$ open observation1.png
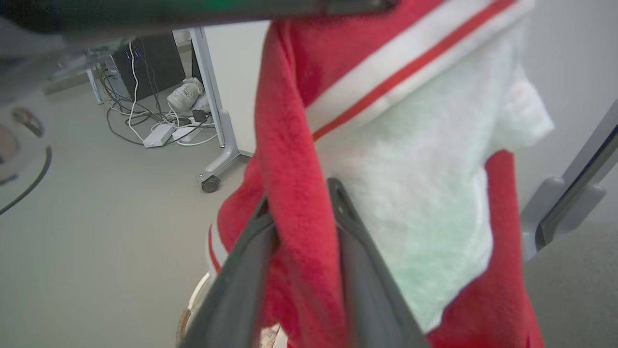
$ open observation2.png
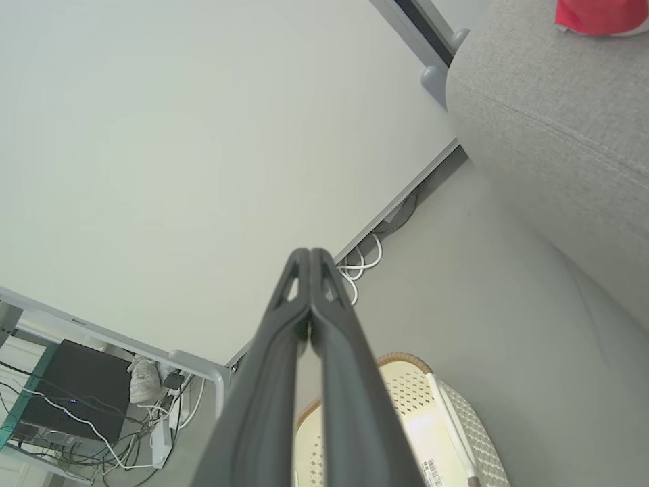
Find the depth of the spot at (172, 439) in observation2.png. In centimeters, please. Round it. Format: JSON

{"answer_cm": 118}

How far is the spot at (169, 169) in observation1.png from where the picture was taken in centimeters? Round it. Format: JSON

{"answer_cm": 96}

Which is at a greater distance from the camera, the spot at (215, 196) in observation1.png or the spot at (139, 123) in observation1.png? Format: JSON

{"answer": "spot at (139, 123) in observation1.png"}

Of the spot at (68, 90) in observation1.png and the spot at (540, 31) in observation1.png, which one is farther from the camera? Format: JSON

{"answer": "spot at (68, 90) in observation1.png"}

